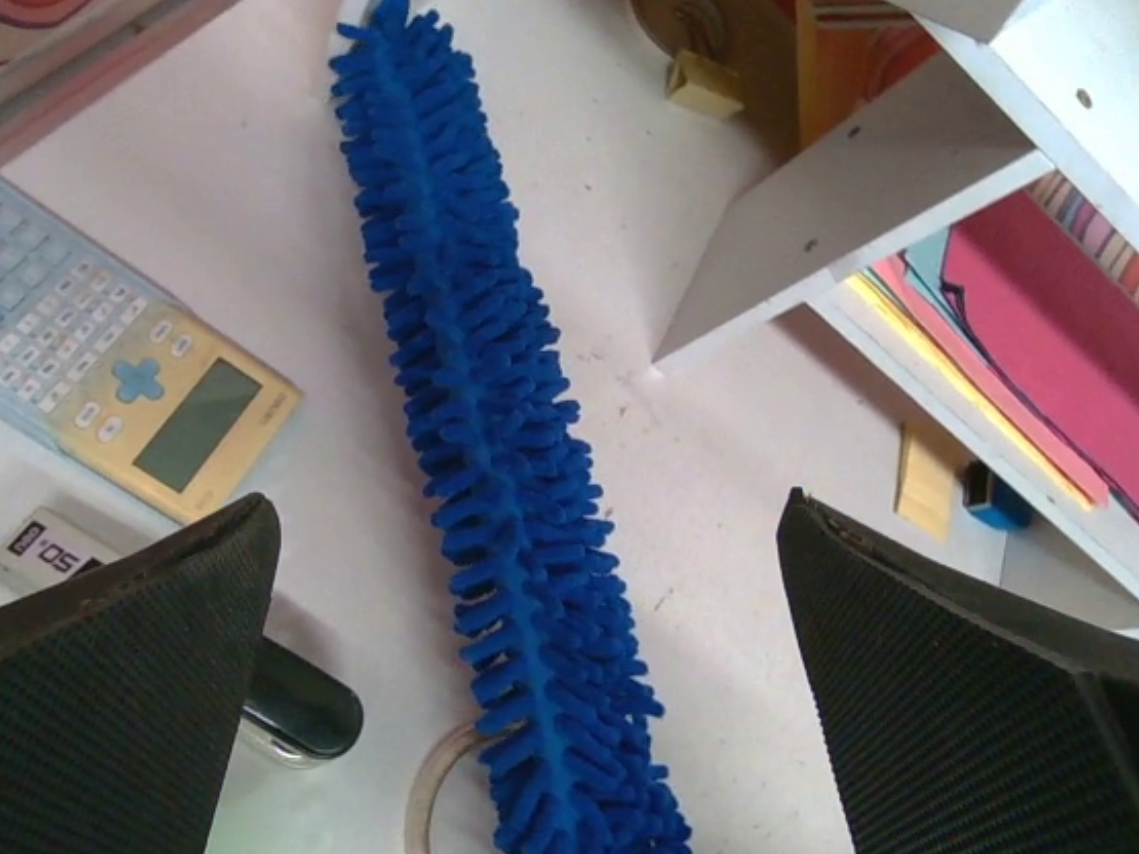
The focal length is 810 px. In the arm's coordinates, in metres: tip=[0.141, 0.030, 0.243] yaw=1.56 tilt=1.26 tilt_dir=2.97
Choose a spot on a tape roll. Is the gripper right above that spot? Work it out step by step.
Tape roll: at (421, 828)
Going straight down, the gripper lands at: (274, 620)
Error right in the image ≈ 0.071 m
Error up in the image ≈ -0.085 m
Image right, in the arm's axes = (cos(yaw), sin(yaw)) = (cos(1.56), sin(1.56)) = (0.011, 1.000)
Image up, in the arm's axes = (-sin(yaw), cos(yaw)) = (-1.000, 0.011)
Move = error right * image right + error up * image up = 0.071 * (0.011, 1.000) + (-0.085) * (-1.000, 0.011) = (0.086, 0.070) m
Goal = tip + move = (0.141, 0.030) + (0.086, 0.070) = (0.227, 0.100) m
Length of the move = sqrt(0.086^2 + 0.070^2) = 0.111 m
Lined up (within 0.02 m)? 0.111 >= 0.02, so no
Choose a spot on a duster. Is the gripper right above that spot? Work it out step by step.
Duster: at (497, 458)
Going straight down, the gripper lands at: (274, 620)
Error right in the image ≈ 0.067 m
Error up in the image ≈ 0.061 m
Image right, in the arm's axes = (cos(yaw), sin(yaw)) = (cos(1.56), sin(1.56)) = (0.011, 1.000)
Image up, in the arm's axes = (-sin(yaw), cos(yaw)) = (-1.000, 0.011)
Move = error right * image right + error up * image up = 0.067 * (0.011, 1.000) + 0.061 * (-1.000, 0.011) = (-0.060, 0.068) m
Goal = tip + move = (0.141, 0.030) + (-0.060, 0.068) = (0.081, 0.098) m
Length of the move = sqrt((-0.060)^2 + 0.068^2) = 0.091 m
Lined up (within 0.02 m)? 0.091 >= 0.02, so no
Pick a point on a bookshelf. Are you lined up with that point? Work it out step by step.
Bookshelf: at (844, 193)
Going straight down, the gripper lands at: (274, 620)
Error right in the image ≈ 0.234 m
Error up in the image ≈ 0.211 m
Image right, in the arm's axes = (cos(yaw), sin(yaw)) = (cos(1.56), sin(1.56)) = (0.011, 1.000)
Image up, in the arm's axes = (-sin(yaw), cos(yaw)) = (-1.000, 0.011)
Move = error right * image right + error up * image up = 0.234 * (0.011, 1.000) + 0.211 * (-1.000, 0.011) = (-0.208, 0.236) m
Goal = tip + move = (0.141, 0.030) + (-0.208, 0.236) = (-0.067, 0.266) m
Length of the move = sqrt((-0.208)^2 + 0.236^2) = 0.315 m
Lined up (within 0.02 m)? 0.315 >= 0.02, so no
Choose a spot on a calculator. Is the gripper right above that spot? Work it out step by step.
Calculator: at (107, 364)
Going straight down, the gripper lands at: (274, 620)
Error right in the image ≈ -0.081 m
Error up in the image ≈ 0.097 m
Image right, in the arm's axes = (cos(yaw), sin(yaw)) = (cos(1.56), sin(1.56)) = (0.011, 1.000)
Image up, in the arm's axes = (-sin(yaw), cos(yaw)) = (-1.000, 0.011)
Move = error right * image right + error up * image up = -0.081 * (0.011, 1.000) + 0.097 * (-1.000, 0.011) = (-0.098, -0.080) m
Goal = tip + move = (0.141, 0.030) + (-0.098, -0.080) = (0.043, -0.050) m
Length of the move = sqrt((-0.098)^2 + (-0.080)^2) = 0.127 m
Lined up (within 0.02 m)? 0.127 >= 0.02, so no
